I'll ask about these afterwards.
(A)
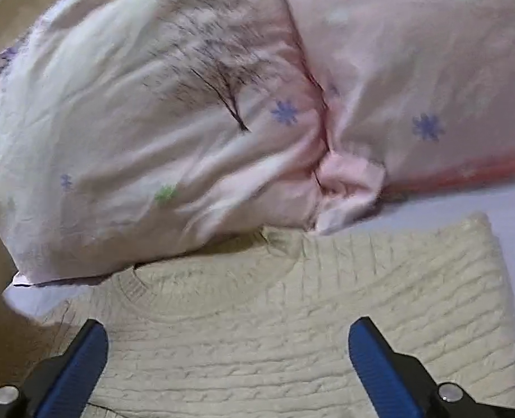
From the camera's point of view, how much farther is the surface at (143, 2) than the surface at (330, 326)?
3.8 cm
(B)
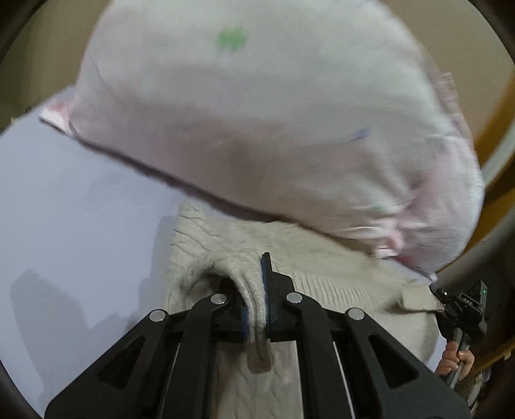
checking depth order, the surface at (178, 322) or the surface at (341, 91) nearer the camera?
The surface at (178, 322)
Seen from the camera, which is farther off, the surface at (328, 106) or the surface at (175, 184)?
The surface at (175, 184)
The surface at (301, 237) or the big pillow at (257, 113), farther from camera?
The surface at (301, 237)
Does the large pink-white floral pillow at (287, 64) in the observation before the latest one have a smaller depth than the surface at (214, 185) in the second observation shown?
No
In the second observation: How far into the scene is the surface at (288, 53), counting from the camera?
12.0 cm
